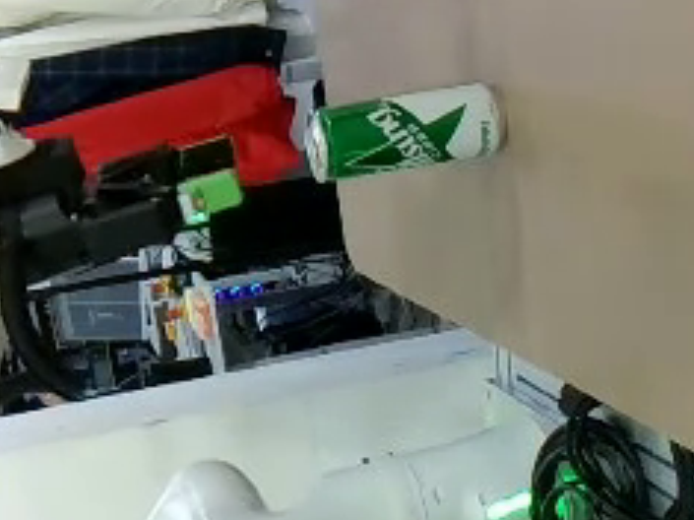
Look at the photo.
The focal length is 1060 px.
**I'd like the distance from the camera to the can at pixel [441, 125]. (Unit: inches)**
about 27.9 in

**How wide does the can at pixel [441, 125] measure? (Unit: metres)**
about 0.051 m

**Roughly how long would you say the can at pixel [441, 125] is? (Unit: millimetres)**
about 139 mm

